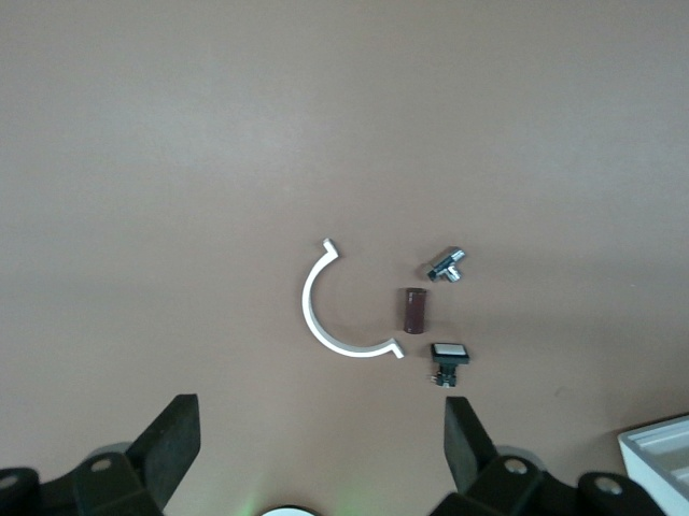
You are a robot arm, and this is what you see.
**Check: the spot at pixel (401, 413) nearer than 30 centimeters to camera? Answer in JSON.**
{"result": false}

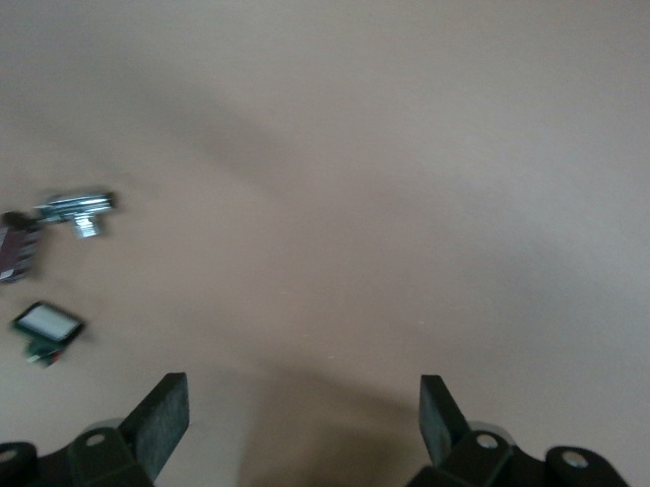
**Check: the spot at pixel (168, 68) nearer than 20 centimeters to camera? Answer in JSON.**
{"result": false}

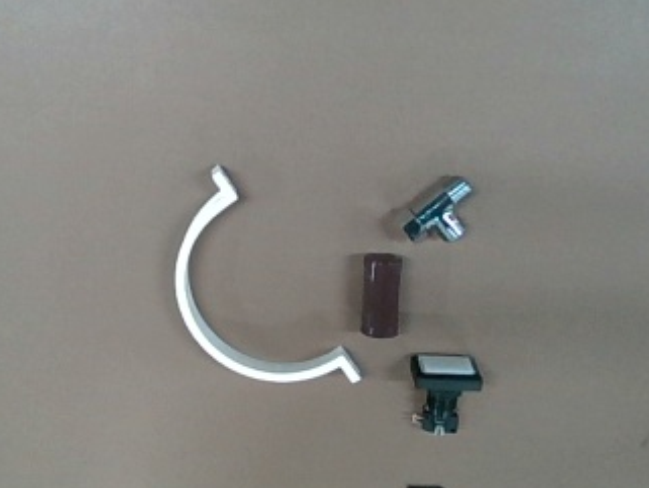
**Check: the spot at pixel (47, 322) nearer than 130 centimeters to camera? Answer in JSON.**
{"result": true}

